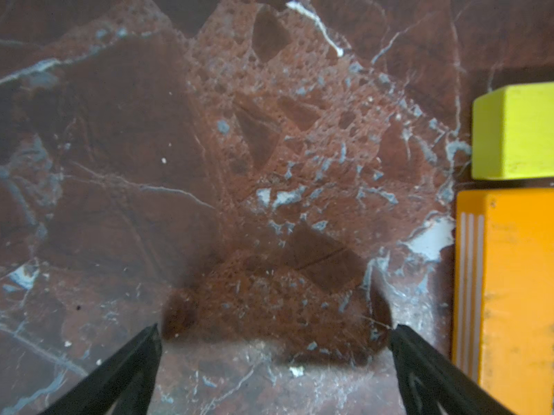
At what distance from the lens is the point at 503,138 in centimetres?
7.8

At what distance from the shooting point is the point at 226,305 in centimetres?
9.9

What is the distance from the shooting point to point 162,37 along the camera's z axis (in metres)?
0.09

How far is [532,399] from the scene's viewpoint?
3.42 inches

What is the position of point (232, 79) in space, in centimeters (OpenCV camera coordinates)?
(-1.7, -4.7, 9.0)

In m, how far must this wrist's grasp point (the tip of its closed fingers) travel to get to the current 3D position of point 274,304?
0.01

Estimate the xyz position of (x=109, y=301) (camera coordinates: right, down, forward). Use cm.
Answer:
(-7.2, 3.8, 9.9)

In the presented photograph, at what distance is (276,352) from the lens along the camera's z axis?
10.1cm

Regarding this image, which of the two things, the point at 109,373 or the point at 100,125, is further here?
the point at 100,125

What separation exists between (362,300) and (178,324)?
0.08 metres

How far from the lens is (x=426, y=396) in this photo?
79mm

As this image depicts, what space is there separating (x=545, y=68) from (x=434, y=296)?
0.09 meters

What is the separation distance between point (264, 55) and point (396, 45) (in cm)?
5.1

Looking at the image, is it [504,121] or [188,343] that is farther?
[188,343]

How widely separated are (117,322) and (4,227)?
0.06m

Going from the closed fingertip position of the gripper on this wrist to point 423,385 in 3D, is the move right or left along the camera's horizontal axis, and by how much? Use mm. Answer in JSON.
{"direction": "right", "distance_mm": 48}

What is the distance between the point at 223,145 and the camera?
0.09 m

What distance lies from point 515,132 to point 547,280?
50 mm

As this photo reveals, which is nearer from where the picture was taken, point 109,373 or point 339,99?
point 109,373

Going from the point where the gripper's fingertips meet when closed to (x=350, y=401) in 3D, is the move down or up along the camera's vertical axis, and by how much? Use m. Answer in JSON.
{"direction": "down", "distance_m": 0.030}

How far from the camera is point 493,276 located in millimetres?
82

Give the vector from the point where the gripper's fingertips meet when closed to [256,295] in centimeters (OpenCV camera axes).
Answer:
(-0.8, -1.5, 0.3)

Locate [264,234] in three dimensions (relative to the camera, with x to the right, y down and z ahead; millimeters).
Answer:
(-5, 10, 96)

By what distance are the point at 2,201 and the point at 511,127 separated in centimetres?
19.4

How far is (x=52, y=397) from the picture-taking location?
0.10 metres
